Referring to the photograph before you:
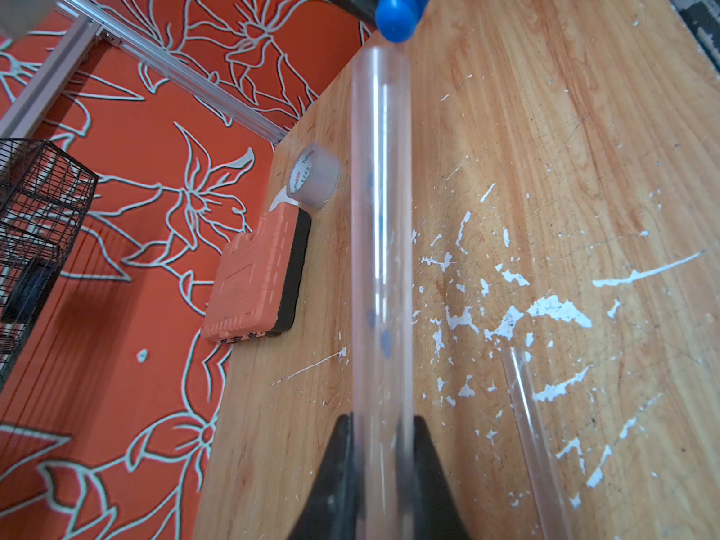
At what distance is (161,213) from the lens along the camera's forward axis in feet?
2.143

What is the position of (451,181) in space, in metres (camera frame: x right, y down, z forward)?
(0.092, -0.083, 0.293)

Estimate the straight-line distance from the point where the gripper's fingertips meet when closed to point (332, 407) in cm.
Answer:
26.1

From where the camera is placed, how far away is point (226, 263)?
62.0cm

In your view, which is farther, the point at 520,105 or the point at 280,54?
the point at 280,54

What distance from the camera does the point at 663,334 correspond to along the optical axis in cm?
14.4

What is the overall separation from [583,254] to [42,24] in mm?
918

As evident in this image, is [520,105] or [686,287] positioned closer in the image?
[686,287]

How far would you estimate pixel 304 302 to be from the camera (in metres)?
0.454

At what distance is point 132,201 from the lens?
24.65 inches

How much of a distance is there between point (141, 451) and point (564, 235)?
26.17 inches

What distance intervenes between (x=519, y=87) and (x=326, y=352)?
13.06 inches

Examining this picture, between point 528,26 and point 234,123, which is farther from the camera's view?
point 234,123

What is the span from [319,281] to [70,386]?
1.340ft

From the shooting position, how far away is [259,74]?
0.750 m

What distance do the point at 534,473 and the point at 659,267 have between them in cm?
13.2

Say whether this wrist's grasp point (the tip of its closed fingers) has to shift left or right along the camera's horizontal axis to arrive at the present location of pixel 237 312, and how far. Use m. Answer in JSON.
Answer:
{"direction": "left", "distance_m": 0.195}

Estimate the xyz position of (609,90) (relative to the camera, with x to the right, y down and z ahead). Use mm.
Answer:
(179, -121, 196)

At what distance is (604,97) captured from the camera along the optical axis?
0.198m

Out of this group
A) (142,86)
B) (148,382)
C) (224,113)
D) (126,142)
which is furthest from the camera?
(224,113)

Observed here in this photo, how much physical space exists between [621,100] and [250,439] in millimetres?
546

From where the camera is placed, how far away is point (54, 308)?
0.516m

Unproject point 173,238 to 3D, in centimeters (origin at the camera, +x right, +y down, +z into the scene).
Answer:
(-37.3, -6.2, 65.6)

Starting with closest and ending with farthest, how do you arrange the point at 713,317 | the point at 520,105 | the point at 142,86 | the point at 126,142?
the point at 713,317, the point at 520,105, the point at 126,142, the point at 142,86

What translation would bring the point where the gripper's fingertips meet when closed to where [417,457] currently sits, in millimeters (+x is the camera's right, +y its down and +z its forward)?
(4, -7, -25)

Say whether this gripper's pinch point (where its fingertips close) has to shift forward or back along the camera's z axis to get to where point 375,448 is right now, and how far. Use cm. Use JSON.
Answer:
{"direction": "back", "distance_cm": 2.7}

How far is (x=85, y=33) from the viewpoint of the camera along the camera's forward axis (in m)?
0.622
